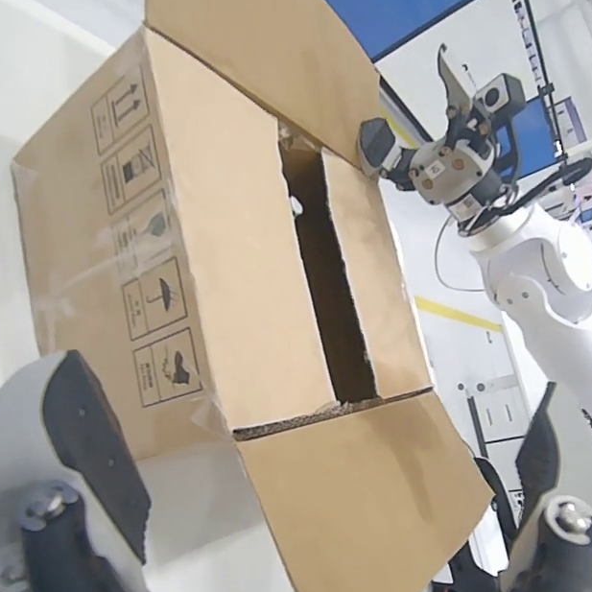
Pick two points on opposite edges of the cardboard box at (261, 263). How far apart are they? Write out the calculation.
Physical size ~ 43.0 cm
Edges: (94, 75), (481, 512)
Size in the image = sqrt((481 - 94)**2 + (512 - 75)**2) = 584 px
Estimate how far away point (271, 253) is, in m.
0.293
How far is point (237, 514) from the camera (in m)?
0.431
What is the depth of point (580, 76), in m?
5.107
